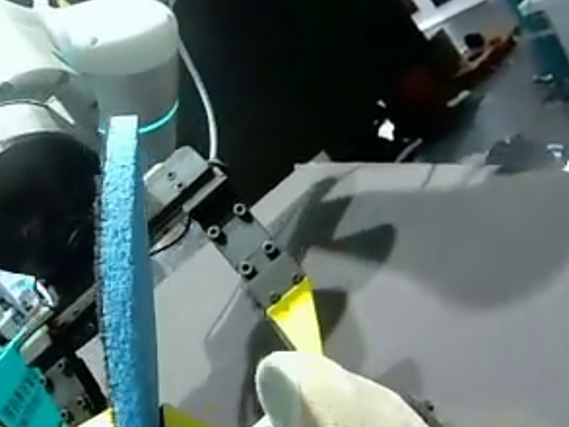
(1) Please report the distance between the lens and the surface at (251, 18).
[1] 2.1 metres [2] 7.3 metres [3] 13.6 metres [4] 3.9 metres
Solution: 1
(2) The surface at (288, 32) from the surface at (482, 74), distance?
[1] 1.8 metres [2] 2.7 metres [3] 1.2 metres [4] 4.2 metres
Solution: 1
(3) How far back from the lens is the surface at (385, 92)?
[1] 0.6 metres [2] 0.3 metres [3] 2.6 metres [4] 1.2 metres
Solution: 3
(4) I'd like the distance from the camera to the surface at (482, 74).
[1] 3.0 metres [2] 1.5 metres [3] 0.8 metres [4] 0.4 metres
Solution: 1
